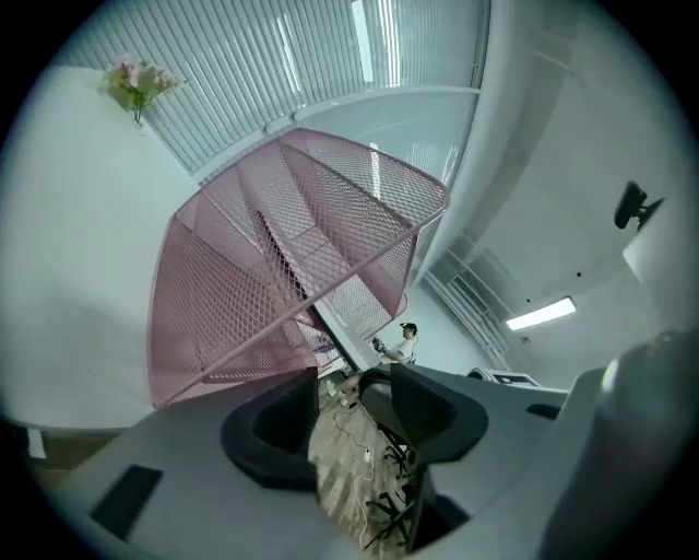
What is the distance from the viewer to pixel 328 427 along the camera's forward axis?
57.95 inches

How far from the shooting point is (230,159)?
1.173 ft

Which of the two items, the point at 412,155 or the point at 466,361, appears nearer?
the point at 412,155

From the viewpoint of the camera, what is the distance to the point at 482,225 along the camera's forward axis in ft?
6.93

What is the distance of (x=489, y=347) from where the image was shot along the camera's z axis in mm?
2487

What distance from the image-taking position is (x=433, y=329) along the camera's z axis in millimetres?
3148

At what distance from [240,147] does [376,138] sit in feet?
1.81

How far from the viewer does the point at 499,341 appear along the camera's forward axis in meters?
2.44

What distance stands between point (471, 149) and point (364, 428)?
11.906 feet

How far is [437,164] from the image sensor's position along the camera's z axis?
0.94 m

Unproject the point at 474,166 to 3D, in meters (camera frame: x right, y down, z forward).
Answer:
(1.157, -1.102, 1.153)

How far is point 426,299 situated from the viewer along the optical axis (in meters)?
3.43

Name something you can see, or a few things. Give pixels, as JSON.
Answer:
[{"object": "organizer", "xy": [274, 273]}]

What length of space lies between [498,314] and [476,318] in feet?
1.67

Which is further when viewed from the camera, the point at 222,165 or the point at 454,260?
the point at 454,260

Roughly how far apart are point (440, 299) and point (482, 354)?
1.51 metres

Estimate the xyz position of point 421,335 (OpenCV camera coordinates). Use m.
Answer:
(1.398, 1.053, 3.122)
